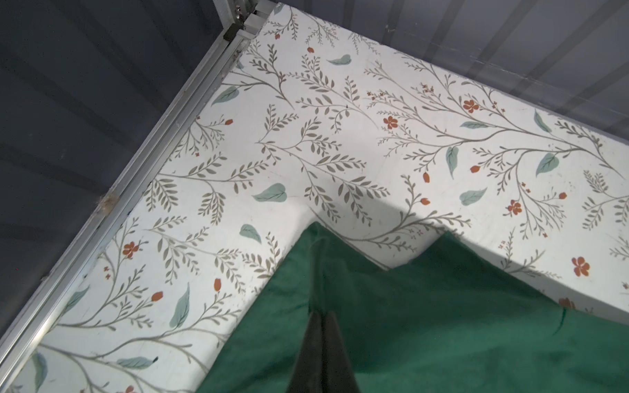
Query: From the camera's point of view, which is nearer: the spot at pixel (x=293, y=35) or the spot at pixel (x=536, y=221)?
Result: the spot at pixel (x=536, y=221)
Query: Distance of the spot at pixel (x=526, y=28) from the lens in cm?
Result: about 22.1 cm
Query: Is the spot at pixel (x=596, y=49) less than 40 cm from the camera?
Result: yep
